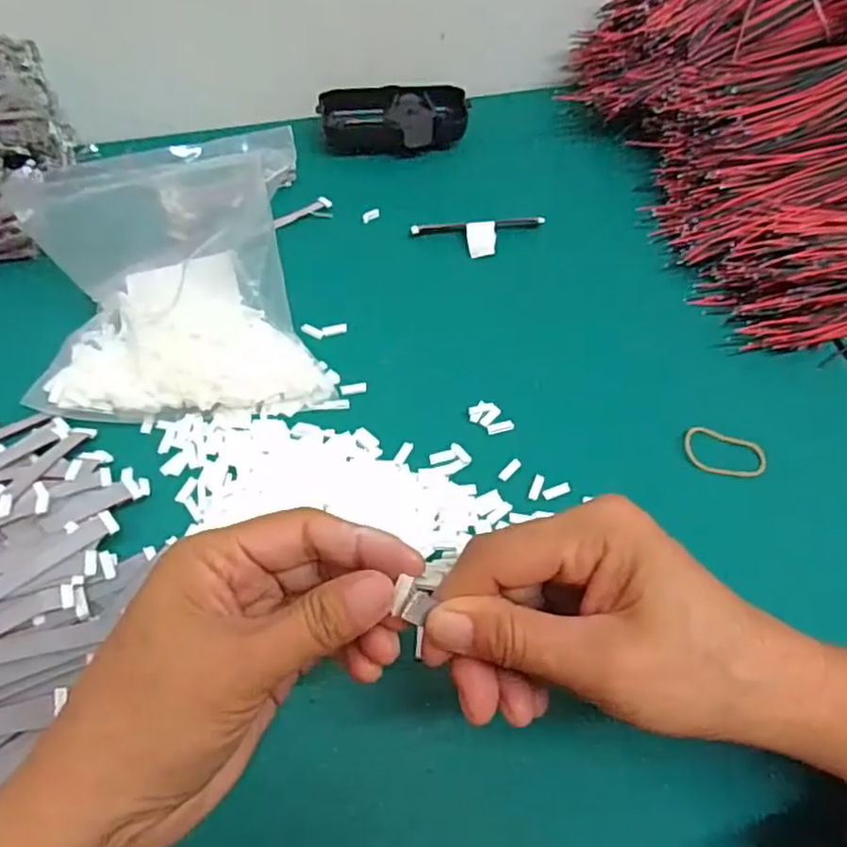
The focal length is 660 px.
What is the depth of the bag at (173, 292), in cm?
36.2
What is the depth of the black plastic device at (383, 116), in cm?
49.5
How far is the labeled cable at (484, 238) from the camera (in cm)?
43.6
